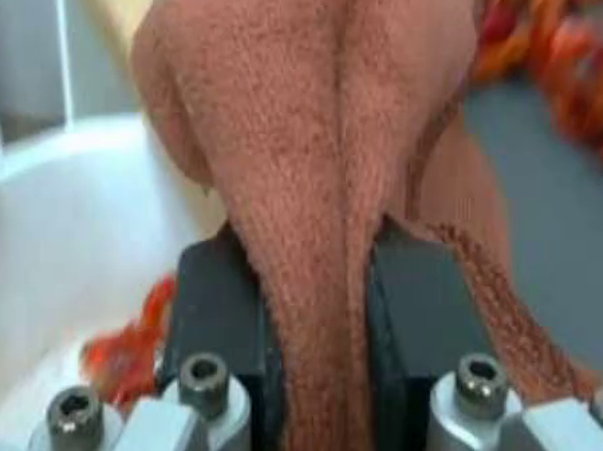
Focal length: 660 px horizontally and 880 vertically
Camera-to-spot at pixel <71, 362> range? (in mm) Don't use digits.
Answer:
two hundred ninety-nine millimetres
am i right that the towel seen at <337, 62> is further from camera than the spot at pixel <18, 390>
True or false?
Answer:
false
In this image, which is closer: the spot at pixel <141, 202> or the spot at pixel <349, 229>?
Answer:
the spot at pixel <349, 229>
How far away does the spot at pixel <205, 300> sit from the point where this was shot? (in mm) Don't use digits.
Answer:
one hundred seven millimetres
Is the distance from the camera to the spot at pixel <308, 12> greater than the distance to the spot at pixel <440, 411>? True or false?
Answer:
true
